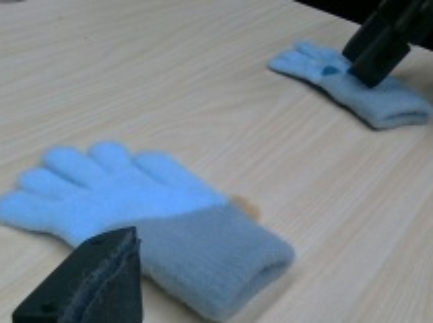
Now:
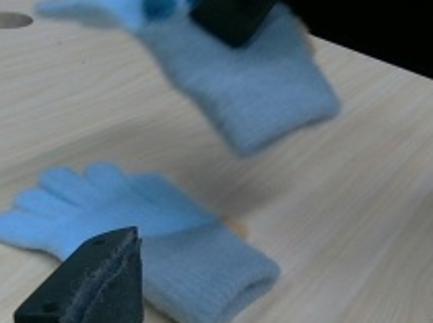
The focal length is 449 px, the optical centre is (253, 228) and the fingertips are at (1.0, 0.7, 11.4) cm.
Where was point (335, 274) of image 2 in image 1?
[351, 257]
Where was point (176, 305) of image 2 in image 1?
[189, 290]
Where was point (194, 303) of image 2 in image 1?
[208, 287]
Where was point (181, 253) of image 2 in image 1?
[193, 236]
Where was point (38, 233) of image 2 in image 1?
[43, 215]
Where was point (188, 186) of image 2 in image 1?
[197, 165]
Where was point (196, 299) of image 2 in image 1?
[209, 283]
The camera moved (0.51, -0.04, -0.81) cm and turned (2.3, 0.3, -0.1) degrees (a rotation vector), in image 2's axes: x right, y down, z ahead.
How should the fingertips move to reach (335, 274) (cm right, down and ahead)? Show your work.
In image 1: (351, 257)
Lens distortion: small
Without the rotation = (351, 257) rotated by (-2.3, -0.3, 0.1) degrees = (349, 275)
Shift in x = 349 - 335 = 14 px
Pixels from centre = 349 - 253 = 96 px
Depth = (focal length · move right - pixels from centre · move ahead) / shift = (449 · 0.51 - 96 · (-0.81)) / 14 = (228.99 - (-77.76)) / 14 = 306.75 / 14 = 21.9 cm
Right of the camera = (x - centre x) · depth / focal length = (335 - 253) · 21.9 / 449 = 4.0 cm
Down from the camera = (y - centre y) · depth / focal length = (274 - 228) · 21.9 / 449 = 2.2 cm
From the fingertips = (right, down, depth) - fingertips = (4.0, 2.2, 21.9) - (1.0, 0.7, 11.4) = (3.0, 1.5, 10.5) cm
Between the fingers? no
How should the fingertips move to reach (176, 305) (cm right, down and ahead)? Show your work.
In image 1: (189, 290)
Lens distortion: small
Without the rotation = (189, 290) rotated by (-2.3, -0.3, 0.1) degrees = (186, 308)
Shift in x = 186 - 176 = 10 px
Pixels from centre = 186 - 253 = -67 px
Depth = (focal length · move right - pixels from centre · move ahead) / shift = (449 · 0.51 - (-67) · (-0.81)) / 10 = (228.99 - 54.27) / 10 = 174.72 / 10 = 17.5 cm
Right of the camera = (x - centre x) · depth / focal length = (176 - 253) · 17.5 / 449 = -3.0 cm
Down from the camera = (y - centre y) · depth / focal length = (305 - 228) · 17.5 / 449 = 3.0 cm
From the fingertips = (right, down, depth) - fingertips = (-3.0, 3.0, 17.5) - (1.0, 0.7, 11.4) = (-4.0, 2.3, 6.1) cm
Between the fingers? no
